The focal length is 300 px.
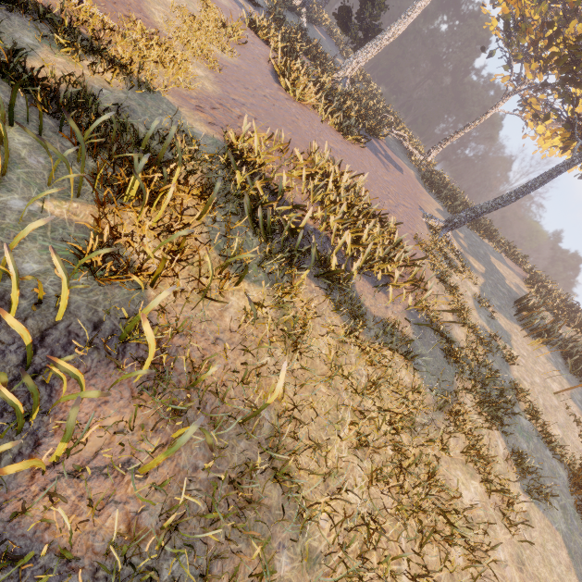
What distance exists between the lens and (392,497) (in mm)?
4191

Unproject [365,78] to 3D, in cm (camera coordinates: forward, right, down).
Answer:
(3481, 883, -2503)

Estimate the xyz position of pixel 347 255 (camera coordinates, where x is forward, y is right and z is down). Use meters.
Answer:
(8.25, 1.58, -0.98)

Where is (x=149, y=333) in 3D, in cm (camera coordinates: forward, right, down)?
(273, -130, 39)

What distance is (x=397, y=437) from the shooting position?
5204mm

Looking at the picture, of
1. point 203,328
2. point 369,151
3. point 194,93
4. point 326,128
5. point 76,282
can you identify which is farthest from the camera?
point 369,151

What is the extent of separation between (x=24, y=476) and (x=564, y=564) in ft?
31.1

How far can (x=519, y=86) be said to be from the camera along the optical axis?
79.3 feet

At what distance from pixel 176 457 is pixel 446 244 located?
646 inches

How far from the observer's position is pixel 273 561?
121 inches

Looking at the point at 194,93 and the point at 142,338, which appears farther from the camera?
the point at 194,93

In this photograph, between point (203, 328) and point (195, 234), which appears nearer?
point (203, 328)

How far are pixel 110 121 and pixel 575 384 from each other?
65.9ft

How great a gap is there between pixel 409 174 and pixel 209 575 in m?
25.8

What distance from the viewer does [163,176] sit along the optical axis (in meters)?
5.10

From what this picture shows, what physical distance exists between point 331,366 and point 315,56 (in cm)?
2842

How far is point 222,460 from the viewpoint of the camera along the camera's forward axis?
3.33m

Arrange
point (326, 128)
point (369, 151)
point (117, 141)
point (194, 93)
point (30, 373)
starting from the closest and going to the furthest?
point (30, 373)
point (117, 141)
point (194, 93)
point (326, 128)
point (369, 151)

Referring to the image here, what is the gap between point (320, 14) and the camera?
131 feet

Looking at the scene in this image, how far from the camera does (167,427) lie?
3138 millimetres

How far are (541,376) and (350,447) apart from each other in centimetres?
1236

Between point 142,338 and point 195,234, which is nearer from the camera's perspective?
point 142,338

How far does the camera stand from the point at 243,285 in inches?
202
